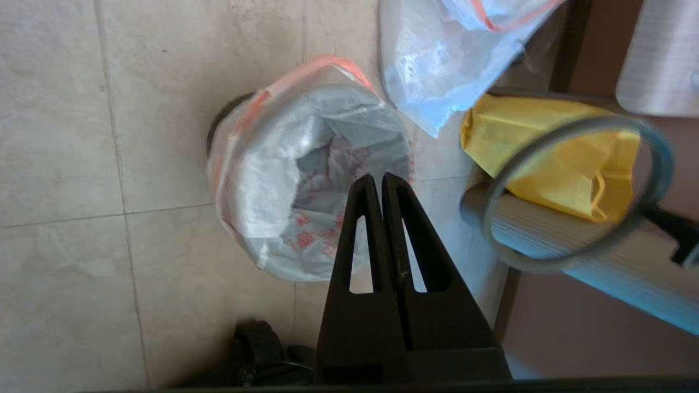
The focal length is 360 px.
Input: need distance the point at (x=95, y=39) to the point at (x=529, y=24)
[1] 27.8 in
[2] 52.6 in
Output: [1] 27.8 in
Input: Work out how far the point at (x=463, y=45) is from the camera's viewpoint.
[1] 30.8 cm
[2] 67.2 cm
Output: [2] 67.2 cm
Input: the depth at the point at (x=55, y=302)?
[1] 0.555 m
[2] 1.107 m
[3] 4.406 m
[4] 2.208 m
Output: [1] 0.555 m
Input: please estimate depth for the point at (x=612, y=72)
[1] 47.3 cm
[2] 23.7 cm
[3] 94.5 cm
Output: [3] 94.5 cm
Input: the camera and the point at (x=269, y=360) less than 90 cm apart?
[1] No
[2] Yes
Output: [2] Yes
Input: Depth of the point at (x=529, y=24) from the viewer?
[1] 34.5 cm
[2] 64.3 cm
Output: [2] 64.3 cm
